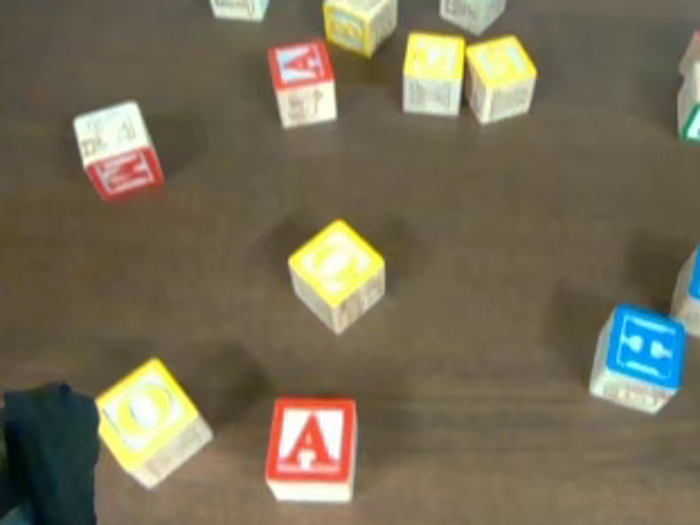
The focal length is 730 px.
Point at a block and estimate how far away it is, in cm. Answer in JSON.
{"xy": [156, 433], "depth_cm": 26.8}
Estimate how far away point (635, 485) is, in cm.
29.7
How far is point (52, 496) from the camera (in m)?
0.09
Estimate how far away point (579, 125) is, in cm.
41.1
